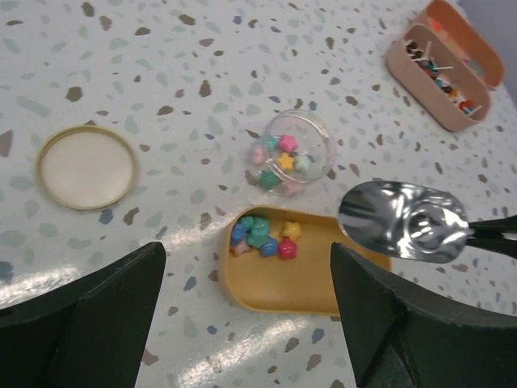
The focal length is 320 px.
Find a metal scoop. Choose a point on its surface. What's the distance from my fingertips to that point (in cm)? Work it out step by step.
Where the fingertips would meet: at (246, 248), depth ≈ 14.8 cm
Metal scoop: at (401, 220), depth ≈ 25.1 cm
Forward = object depth − fingertip depth = 25.1 − 14.8 = 10.3 cm
Right of the fingertips ≈ 11.8 cm
Down from the fingertips ≈ -0.5 cm
Straight-line distance = √(forward² + right² + down²) = √(10.3² + 11.8² + (-0.5)²) = 15.7 cm
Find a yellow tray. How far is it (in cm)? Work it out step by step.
Pixel: (266, 284)
Edges: (296, 313), (313, 214)
Apparent size = √((313 − 296)² + (313 − 214)²) = 100 px
Actual size ≈ 10.5 cm
Depth = focal length × actual size / apparent size = 320 × 10.5 / 100 = 33.6 cm
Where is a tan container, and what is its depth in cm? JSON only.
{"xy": [408, 73], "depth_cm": 49.1}
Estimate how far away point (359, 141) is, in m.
0.447
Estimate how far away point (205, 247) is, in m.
0.326
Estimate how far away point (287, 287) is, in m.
0.340
